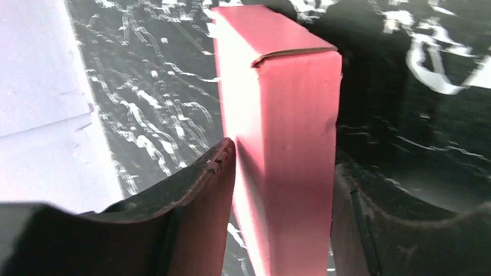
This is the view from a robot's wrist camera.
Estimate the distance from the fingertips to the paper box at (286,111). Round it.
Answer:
approximately 5cm
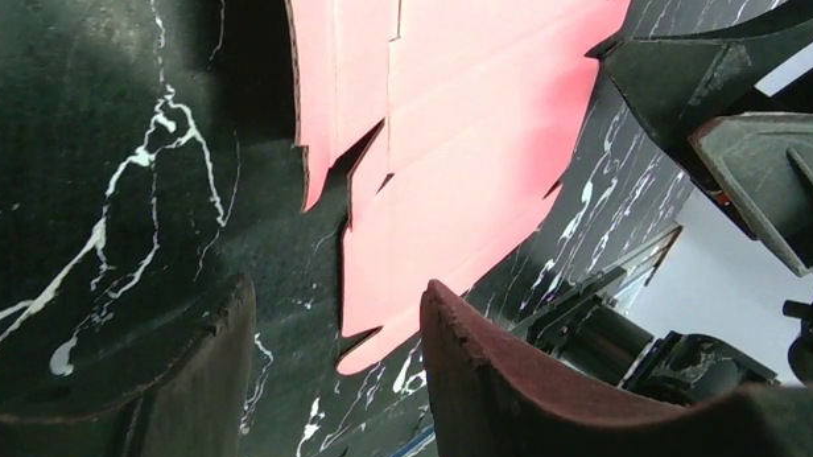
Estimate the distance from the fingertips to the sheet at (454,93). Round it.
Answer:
approximately 8cm
